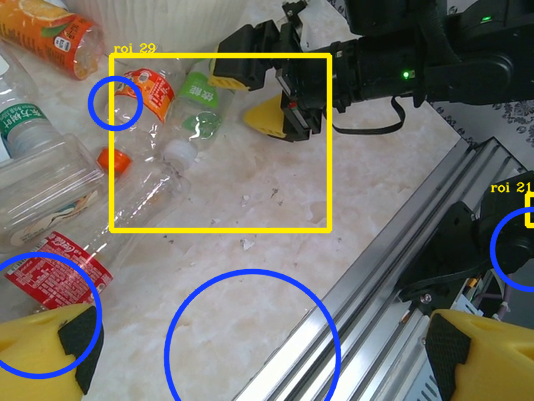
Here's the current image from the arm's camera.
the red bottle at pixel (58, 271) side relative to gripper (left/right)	Left.
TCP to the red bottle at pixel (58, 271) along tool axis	12 centimeters.
